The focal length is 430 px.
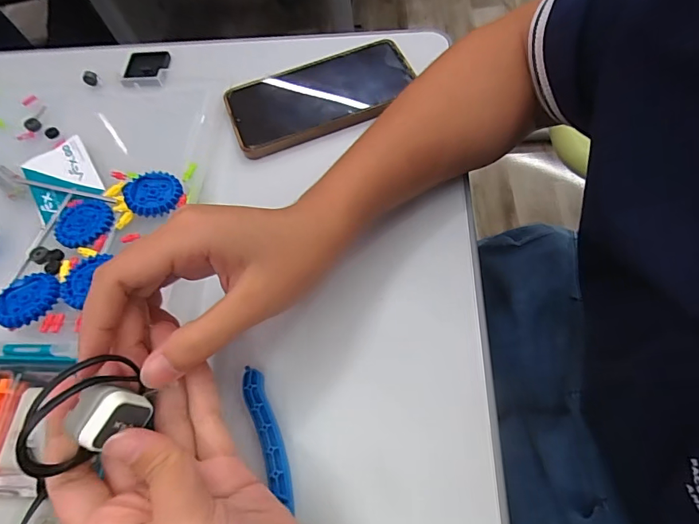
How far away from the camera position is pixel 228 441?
21.2 centimetres

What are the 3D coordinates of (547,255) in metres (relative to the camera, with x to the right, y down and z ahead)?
(0.197, -0.006, 0.419)

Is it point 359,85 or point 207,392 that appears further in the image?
point 359,85

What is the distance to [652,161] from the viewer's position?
212 mm

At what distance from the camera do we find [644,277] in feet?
0.746

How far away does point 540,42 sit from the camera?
0.276m

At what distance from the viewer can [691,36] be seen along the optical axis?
0.188 metres

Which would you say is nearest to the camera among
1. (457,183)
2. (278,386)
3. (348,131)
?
(278,386)

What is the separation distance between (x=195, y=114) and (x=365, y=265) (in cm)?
21.2

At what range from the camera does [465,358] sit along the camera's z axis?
0.933 feet

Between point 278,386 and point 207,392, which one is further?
point 278,386

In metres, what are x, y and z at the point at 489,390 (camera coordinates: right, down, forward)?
(0.093, 0.085, 0.279)

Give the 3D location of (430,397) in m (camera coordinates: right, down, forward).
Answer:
(0.053, 0.088, 0.276)

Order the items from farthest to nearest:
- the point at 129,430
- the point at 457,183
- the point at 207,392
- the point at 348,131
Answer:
the point at 348,131 → the point at 457,183 → the point at 207,392 → the point at 129,430

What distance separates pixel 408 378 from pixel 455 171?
0.147 m

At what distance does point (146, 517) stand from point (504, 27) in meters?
0.350

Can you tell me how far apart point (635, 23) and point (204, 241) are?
0.238m

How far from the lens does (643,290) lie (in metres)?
0.231

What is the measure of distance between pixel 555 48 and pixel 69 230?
35.0cm

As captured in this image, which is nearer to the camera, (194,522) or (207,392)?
(194,522)

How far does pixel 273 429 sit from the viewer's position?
25.1 centimetres

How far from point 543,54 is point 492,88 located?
0.136ft

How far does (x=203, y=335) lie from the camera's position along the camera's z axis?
199 mm
